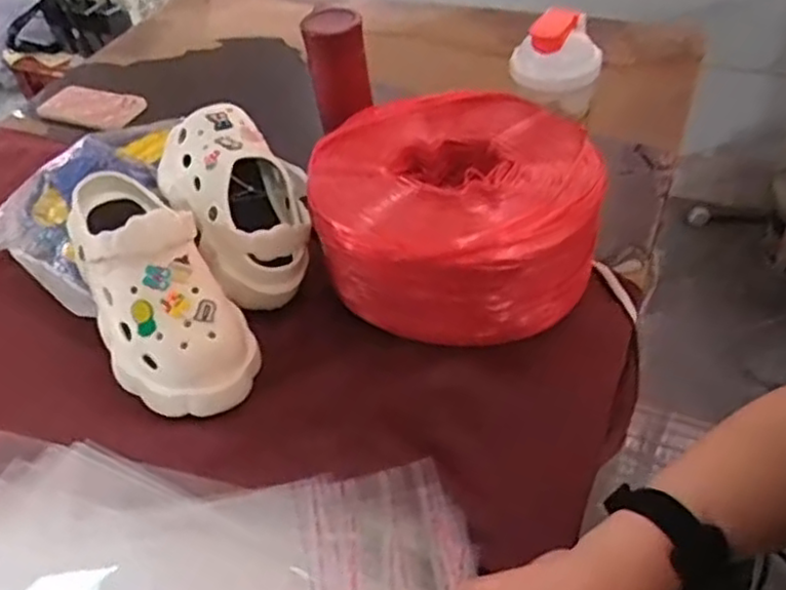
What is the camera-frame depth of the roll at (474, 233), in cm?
72.1
